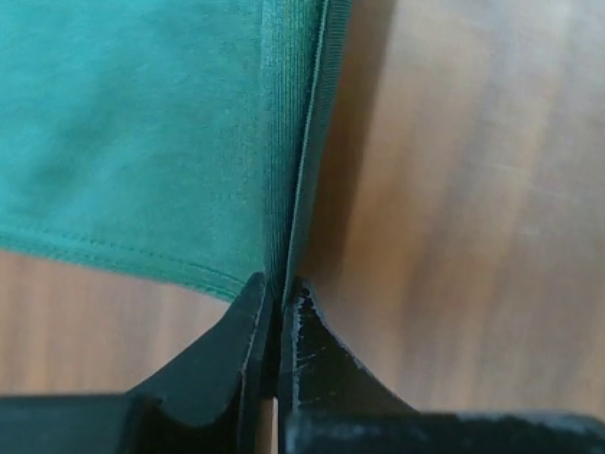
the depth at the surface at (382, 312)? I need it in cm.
16 centimetres
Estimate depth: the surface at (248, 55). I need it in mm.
148 millimetres
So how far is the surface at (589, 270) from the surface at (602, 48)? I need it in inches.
2 inches
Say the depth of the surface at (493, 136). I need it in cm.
14 centimetres
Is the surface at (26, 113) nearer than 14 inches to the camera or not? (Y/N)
Y
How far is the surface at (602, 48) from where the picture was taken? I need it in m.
0.13 metres
